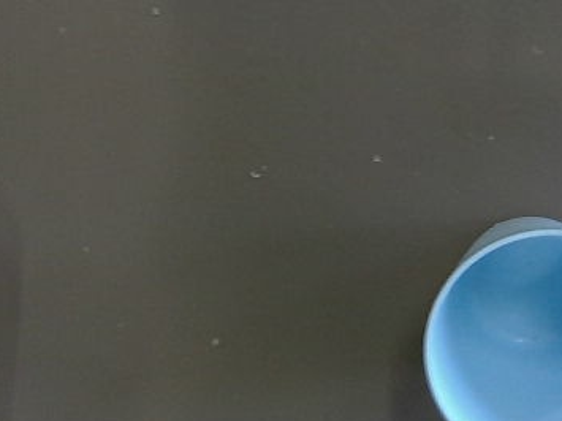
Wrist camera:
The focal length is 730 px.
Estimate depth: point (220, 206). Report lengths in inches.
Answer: Somewhere near 13.0 inches.
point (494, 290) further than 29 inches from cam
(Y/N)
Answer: N.
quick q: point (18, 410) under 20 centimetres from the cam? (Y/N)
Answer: N.
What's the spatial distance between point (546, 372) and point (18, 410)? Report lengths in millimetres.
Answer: Somewhere around 243 millimetres.
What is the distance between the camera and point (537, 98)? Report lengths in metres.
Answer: Somewhere near 0.288 metres.
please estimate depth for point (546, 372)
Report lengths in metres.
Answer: Approximately 0.284 metres.
